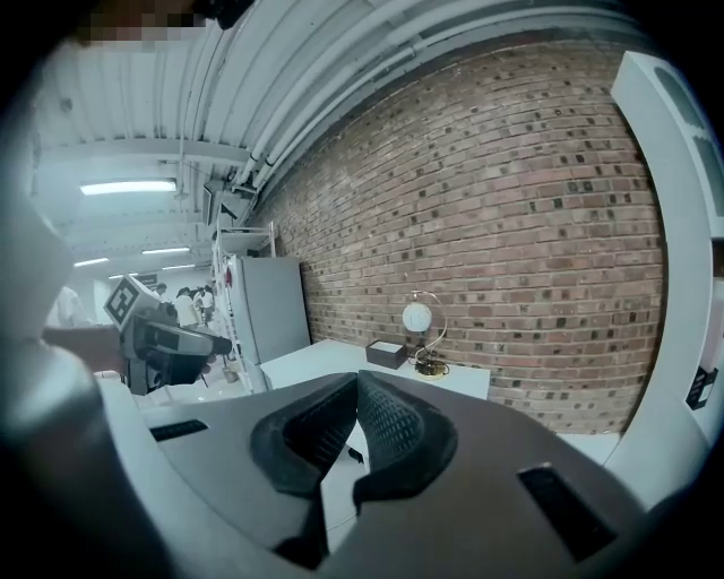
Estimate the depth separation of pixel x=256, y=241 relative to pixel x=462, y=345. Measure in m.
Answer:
1.20
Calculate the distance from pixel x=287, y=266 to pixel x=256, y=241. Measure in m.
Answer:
0.95
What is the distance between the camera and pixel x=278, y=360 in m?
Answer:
1.07
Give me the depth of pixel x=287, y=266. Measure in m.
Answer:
1.40
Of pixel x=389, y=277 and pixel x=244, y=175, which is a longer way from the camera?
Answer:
pixel x=244, y=175
